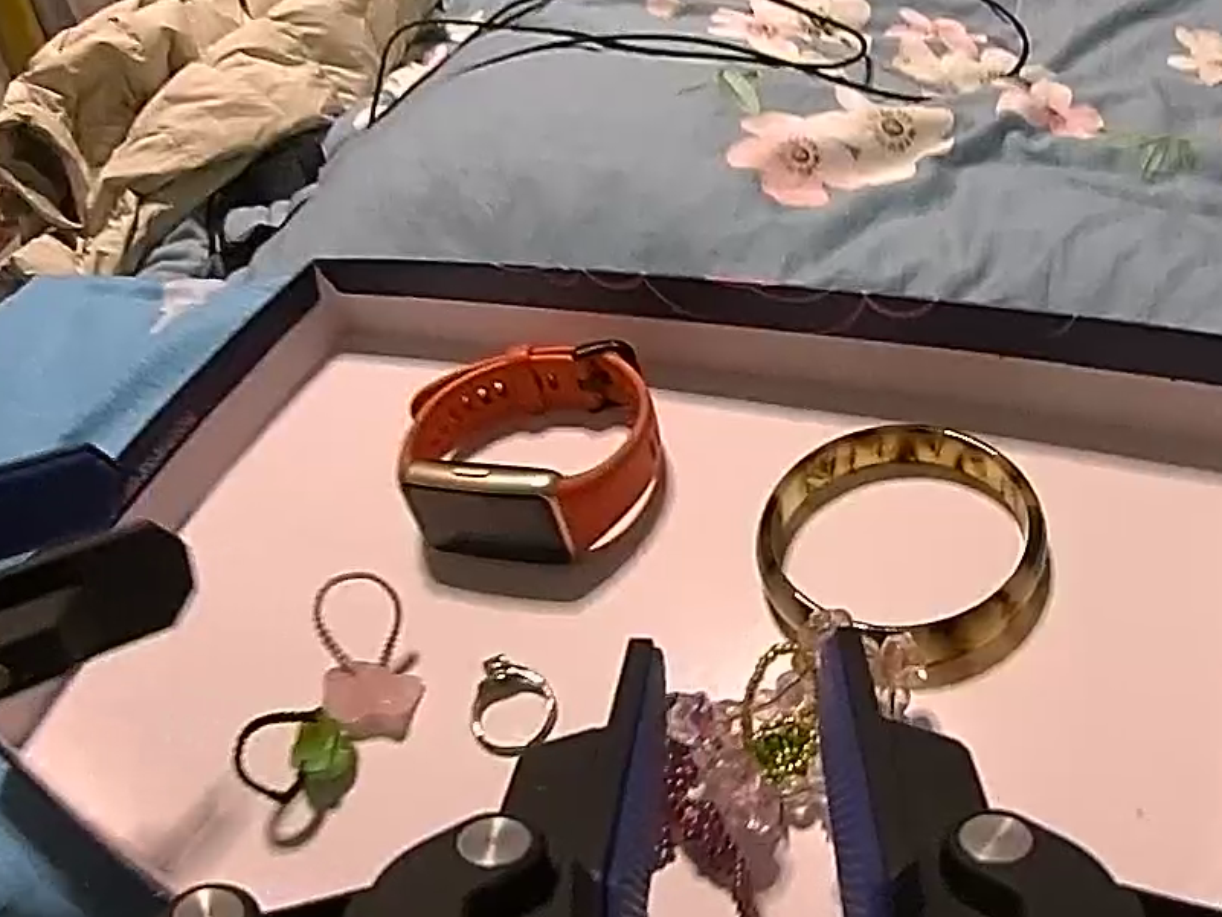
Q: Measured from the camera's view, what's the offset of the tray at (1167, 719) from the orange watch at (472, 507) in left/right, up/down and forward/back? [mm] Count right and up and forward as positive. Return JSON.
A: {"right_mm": 143, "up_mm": -38, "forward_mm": -47}
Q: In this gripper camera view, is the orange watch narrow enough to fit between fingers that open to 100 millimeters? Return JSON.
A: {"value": true}
